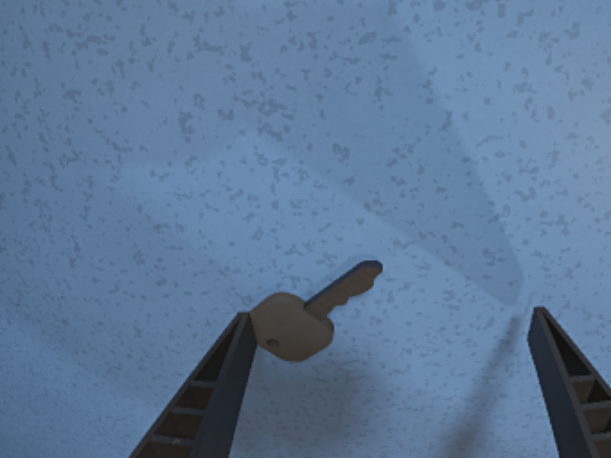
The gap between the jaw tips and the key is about 23 mm.
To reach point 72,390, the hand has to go left.
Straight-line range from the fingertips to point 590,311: 57 mm.
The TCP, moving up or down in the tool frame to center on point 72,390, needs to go 67 mm down.
